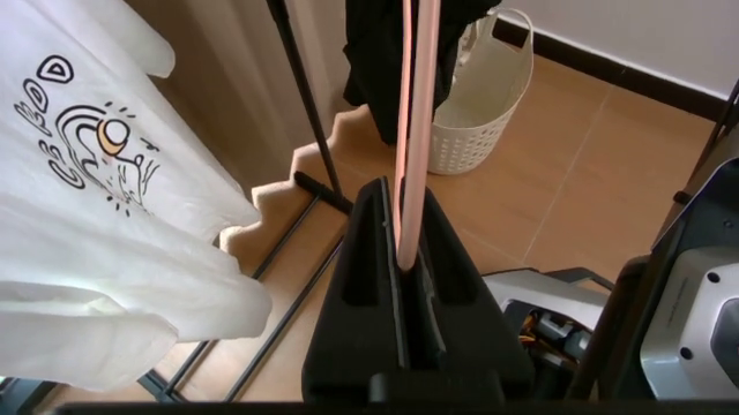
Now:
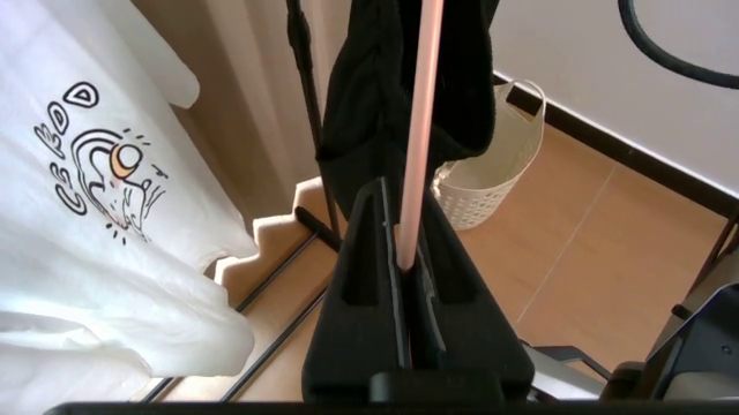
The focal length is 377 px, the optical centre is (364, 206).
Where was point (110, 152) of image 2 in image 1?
[96, 129]
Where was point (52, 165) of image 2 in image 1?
[41, 142]
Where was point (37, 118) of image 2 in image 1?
[15, 96]
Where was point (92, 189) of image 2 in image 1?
[86, 166]
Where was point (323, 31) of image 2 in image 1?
out of view
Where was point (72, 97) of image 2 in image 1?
[45, 73]
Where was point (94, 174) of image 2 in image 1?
[84, 152]
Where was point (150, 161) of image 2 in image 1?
[138, 135]
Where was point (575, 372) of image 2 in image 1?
[585, 291]
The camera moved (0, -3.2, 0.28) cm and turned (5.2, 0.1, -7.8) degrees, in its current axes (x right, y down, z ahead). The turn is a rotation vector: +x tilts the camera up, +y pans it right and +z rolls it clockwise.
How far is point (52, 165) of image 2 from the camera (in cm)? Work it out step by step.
Match in image 1: (41, 142)
Lens distortion: small
With the camera's turn undone = (41, 142) rotated by (-5.2, -0.1, 7.8) degrees = (54, 134)
Disparity in y = 134 − 165 = -31 px
Pixels from centre = 134 − 206 = -72 px
Depth = (focal length × move down − pixels from centre × move ahead) ÷ disparity = (377 × (-3.2) − (-72) × 0.28) ÷ (-31) = (-1206.4 − (-20.16)) ÷ (-31) = -1186.24 ÷ (-31) = 38.3 cm
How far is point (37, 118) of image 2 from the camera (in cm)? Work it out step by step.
Match in image 1: (15, 96)
Lens distortion: small
With the camera's turn undone = (15, 96) rotated by (-5.2, -0.1, 7.8) degrees = (39, 87)
Disparity in y = 87 − 118 = -31 px
Pixels from centre = 87 − 206 = -119 px
Depth = (focal length × move down − pixels from centre × move ahead) ÷ disparity = (377 × (-3.2) − (-119) × 0.28) ÷ (-31) = (-1206.4 − (-33.32)) ÷ (-31) = -1173.08 ÷ (-31) = 37.8 cm
